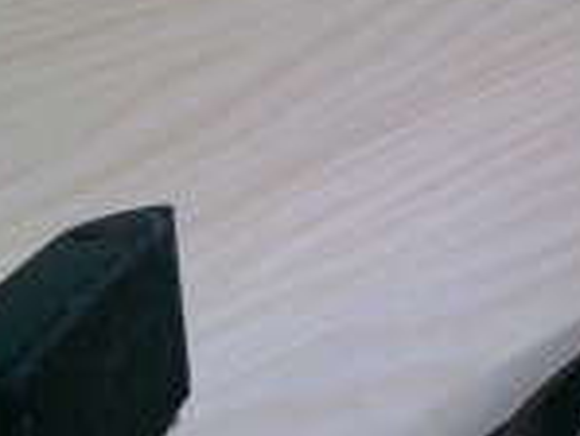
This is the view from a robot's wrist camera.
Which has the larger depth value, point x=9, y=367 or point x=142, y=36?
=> Point x=142, y=36.
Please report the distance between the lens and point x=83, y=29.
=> 0.304 m.
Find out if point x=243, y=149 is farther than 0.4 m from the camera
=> No.
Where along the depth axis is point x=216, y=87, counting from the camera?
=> 0.287 m.
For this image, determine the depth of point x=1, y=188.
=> 0.265 m.
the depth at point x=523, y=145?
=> 0.269 m.
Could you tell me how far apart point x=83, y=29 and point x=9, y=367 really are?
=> 0.246 m.
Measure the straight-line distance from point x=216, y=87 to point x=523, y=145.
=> 0.102 m.
